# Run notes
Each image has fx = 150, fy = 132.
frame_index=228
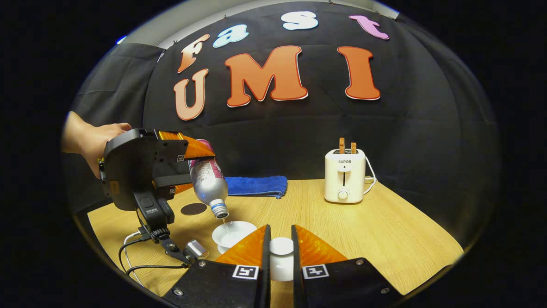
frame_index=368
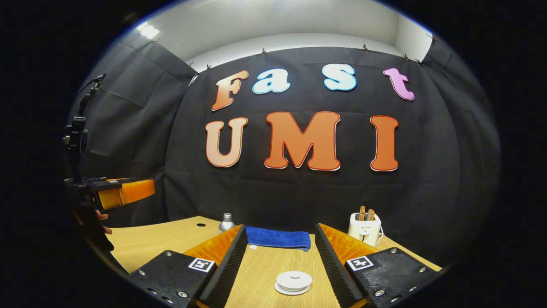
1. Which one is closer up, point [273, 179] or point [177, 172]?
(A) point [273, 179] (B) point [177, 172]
A
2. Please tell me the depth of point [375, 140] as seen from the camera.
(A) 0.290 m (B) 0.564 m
B
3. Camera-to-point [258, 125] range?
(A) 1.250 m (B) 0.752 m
B
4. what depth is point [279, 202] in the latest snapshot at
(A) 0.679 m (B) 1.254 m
A
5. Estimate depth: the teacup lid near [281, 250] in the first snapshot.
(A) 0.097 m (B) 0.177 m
A
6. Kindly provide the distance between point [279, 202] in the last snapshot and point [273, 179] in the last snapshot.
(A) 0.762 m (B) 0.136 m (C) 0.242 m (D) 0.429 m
B
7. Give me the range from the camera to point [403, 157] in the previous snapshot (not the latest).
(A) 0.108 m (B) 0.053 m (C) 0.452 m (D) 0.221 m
C
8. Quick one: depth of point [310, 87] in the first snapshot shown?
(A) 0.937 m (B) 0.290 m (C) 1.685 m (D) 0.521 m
D
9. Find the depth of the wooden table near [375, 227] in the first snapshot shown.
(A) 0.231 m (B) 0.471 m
A
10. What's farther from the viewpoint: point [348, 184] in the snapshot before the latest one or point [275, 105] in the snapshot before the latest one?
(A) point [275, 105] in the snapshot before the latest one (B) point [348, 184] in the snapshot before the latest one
A
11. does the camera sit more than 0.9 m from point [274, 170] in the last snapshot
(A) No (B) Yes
A
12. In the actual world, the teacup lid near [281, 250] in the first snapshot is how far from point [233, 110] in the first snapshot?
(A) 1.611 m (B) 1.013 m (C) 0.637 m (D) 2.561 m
C
